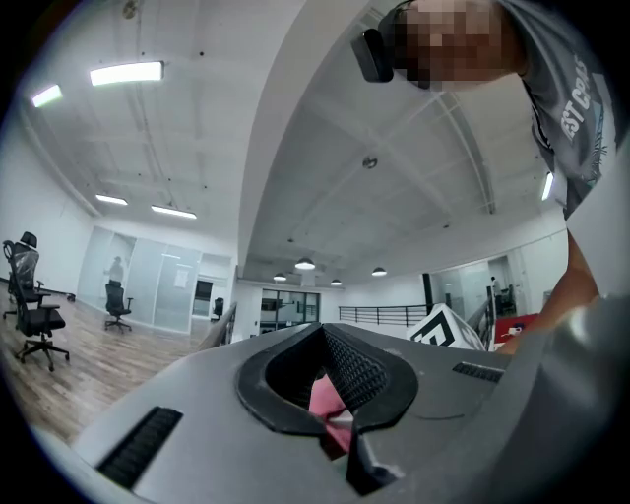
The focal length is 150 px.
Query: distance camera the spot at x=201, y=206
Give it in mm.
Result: 3848 millimetres
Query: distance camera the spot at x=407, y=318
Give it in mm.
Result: 5404 millimetres
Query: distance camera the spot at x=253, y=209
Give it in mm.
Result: 1692 millimetres
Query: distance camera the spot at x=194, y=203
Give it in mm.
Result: 3718 millimetres
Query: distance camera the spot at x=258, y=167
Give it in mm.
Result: 1128 millimetres
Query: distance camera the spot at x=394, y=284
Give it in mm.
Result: 6454 millimetres
